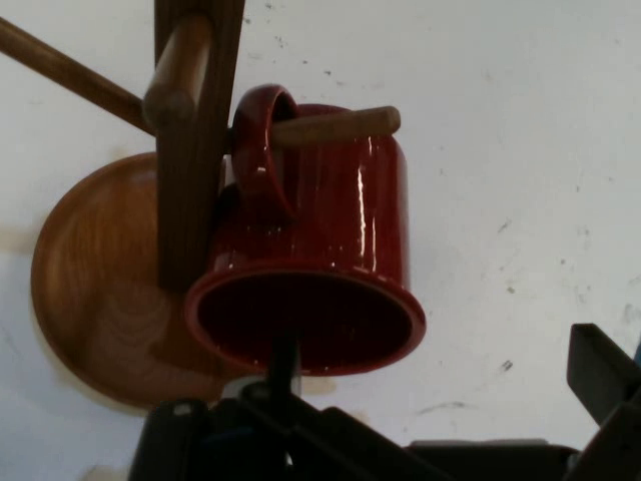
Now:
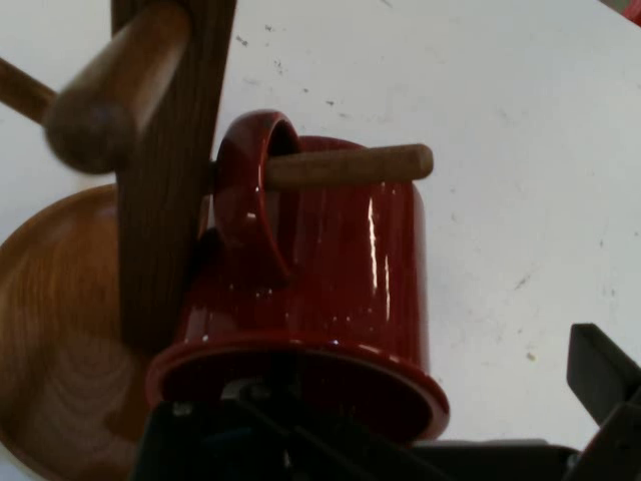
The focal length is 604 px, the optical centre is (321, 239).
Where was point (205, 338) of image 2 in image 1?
[231, 266]
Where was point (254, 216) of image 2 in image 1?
[264, 170]
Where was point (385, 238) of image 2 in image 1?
[371, 186]
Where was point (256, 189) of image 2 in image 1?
[265, 148]
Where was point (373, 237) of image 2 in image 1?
[360, 185]
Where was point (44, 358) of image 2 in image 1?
[96, 301]
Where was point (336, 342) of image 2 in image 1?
[333, 264]
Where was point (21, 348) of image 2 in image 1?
[76, 294]
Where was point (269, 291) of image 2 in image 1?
[279, 229]
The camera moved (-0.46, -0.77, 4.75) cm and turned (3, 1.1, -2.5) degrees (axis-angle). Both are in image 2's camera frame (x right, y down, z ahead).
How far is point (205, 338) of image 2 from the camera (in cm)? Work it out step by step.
In image 1: (231, 266)
Lens distortion: small
Without the rotation = (231, 266) rotated by (-3, -1.1, 2.5) degrees = (217, 294)
Disparity in y = 294 − 338 = -44 px
Pixels from centre = 294 − 239 = 55 px
Depth = (focal length × move down − pixels from centre × move ahead) ÷ disparity = (604 × (-0.77) − 55 × 4.75) ÷ (-44) = (-465.08 − 261.25) ÷ (-44) = -726.33 ÷ (-44) = 16.5 cm
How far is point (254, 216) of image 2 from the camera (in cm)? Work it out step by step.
In image 1: (264, 170)
Lens distortion: small
Without the rotation = (264, 170) rotated by (-3, -1.1, 2.5) degrees = (255, 199)
Disparity in y = 199 − 216 = -17 px
Pixels from centre = 199 − 239 = -40 px
Depth = (focal length × move down − pixels from centre × move ahead) ÷ disparity = (604 × (-0.77) − (-40) × 4.75) ÷ (-17) = (-465.08 − (-190)) ÷ (-17) = -275.08 ÷ (-17) = 16.2 cm
